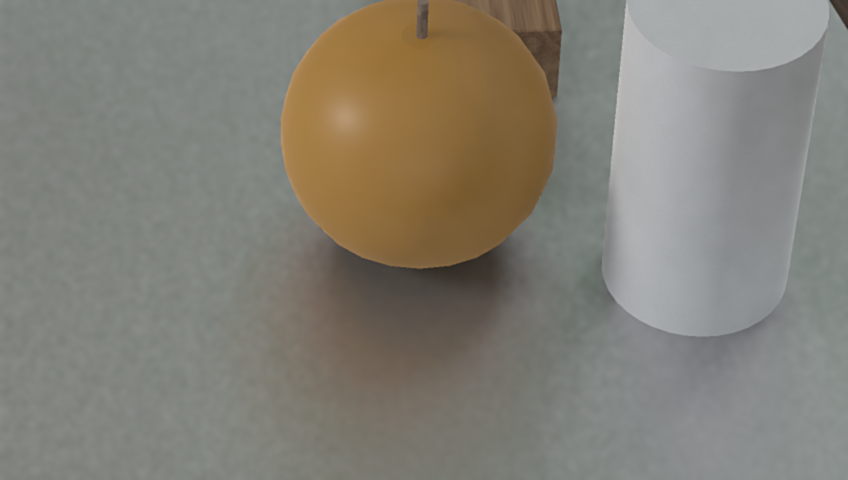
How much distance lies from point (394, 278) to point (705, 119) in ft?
0.313

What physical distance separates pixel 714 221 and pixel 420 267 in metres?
0.070

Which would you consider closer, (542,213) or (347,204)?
(347,204)

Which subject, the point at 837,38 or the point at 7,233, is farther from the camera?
the point at 837,38

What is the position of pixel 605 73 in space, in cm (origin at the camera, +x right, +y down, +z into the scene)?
(4.6, -4.2, 73.1)

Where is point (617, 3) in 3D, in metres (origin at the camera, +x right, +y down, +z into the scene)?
(0.050, -0.061, 0.751)

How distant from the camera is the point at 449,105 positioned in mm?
640

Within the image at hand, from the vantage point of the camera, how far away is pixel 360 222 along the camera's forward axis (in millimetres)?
650

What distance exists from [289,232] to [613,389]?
8.9cm

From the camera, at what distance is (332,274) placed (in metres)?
0.678

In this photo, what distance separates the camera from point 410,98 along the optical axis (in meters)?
0.640

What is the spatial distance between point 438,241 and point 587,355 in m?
0.044

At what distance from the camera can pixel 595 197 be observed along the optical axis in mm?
699

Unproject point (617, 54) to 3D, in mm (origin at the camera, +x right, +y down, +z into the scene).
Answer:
(49, -47, 737)

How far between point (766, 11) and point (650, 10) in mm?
25

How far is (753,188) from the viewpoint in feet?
2.085

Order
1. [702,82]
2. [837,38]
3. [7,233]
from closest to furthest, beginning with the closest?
1. [702,82]
2. [7,233]
3. [837,38]

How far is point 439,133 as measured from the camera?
639 mm

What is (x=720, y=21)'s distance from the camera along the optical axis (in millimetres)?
621

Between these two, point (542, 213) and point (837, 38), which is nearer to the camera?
point (542, 213)

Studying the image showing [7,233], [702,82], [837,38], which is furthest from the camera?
[837,38]

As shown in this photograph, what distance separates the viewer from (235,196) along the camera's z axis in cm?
69.6
